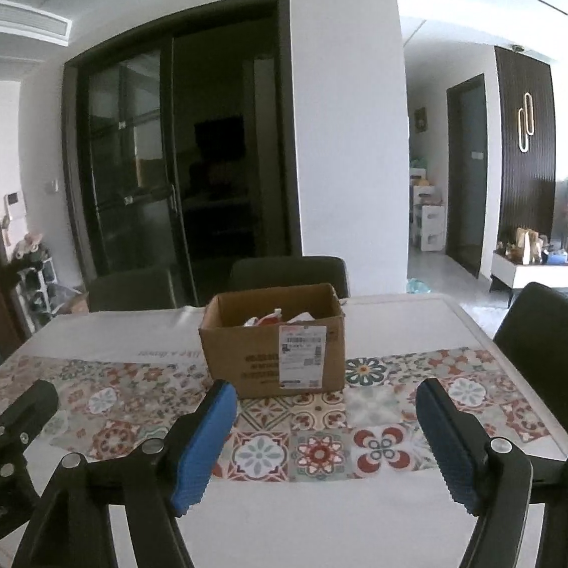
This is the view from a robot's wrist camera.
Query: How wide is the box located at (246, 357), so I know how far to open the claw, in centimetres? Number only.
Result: 23.1
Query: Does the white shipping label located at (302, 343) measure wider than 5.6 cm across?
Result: yes
